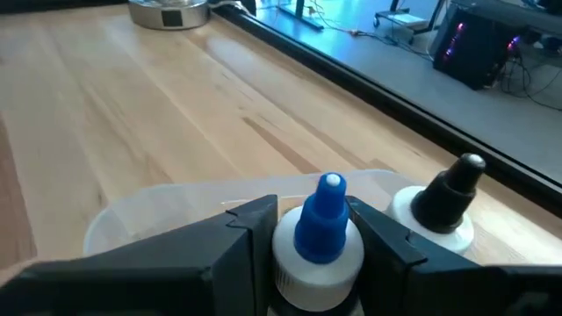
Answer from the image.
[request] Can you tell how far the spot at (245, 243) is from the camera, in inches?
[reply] 2.5 inches
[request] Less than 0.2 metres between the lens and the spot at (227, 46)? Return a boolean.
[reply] false
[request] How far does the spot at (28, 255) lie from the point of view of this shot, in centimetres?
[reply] 16.6 centimetres
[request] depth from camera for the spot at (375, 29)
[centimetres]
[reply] 290.9 centimetres
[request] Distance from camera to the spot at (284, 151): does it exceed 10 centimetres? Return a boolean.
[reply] true
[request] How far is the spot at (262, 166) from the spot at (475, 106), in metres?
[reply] 2.272 metres
